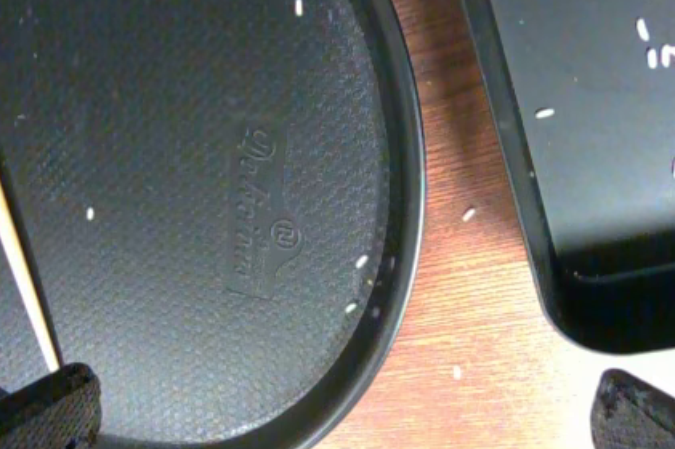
how far r the fingers from the serving tray seen at [236, 236]
Use millimetres. Roughly is fine. Answer: 156 mm
can u tell if the black bin tray seen at [605, 156] is left or right of gripper Answer: right
How much further along its pointing direction must the tool tip go to reach the level of the black bin tray seen at [605, 156]? Use millimetres. Roughly is fine. Answer: 111 mm
For alignment with the black bin tray seen at [605, 156], how much vertical motion in the tool frame does the gripper need? Use millimetres. Roughly is fine. Answer: up 7 mm
